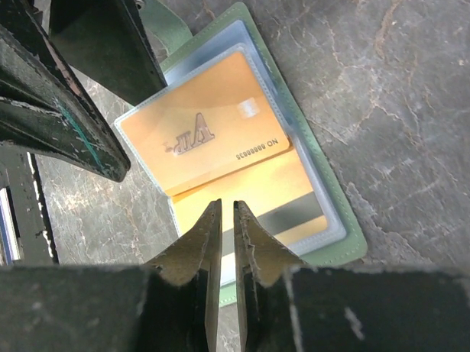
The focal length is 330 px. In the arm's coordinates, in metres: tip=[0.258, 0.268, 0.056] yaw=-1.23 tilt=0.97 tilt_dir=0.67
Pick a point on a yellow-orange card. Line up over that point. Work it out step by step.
Yellow-orange card: at (202, 130)
Where the gripper would land: (264, 199)
Error right in the picture ~ -0.024 m
Error up in the picture ~ 0.038 m
Picture right, in the arm's axes = (cos(yaw), sin(yaw)) = (cos(-1.23), sin(-1.23)) = (0.334, -0.942)
Picture up, in the arm's axes = (-sin(yaw), cos(yaw)) = (0.942, 0.334)
Move = error right * picture right + error up * picture up = -0.024 * (0.334, -0.942) + 0.038 * (0.942, 0.334) = (0.028, 0.035) m
Target = tip + move = (0.258, 0.268) + (0.028, 0.035) = (0.286, 0.303) m
Distance to move = sqrt(0.028**2 + 0.035**2) = 0.045 m
Already lined up (within 0.02 m)? 0.045 >= 0.02, so no
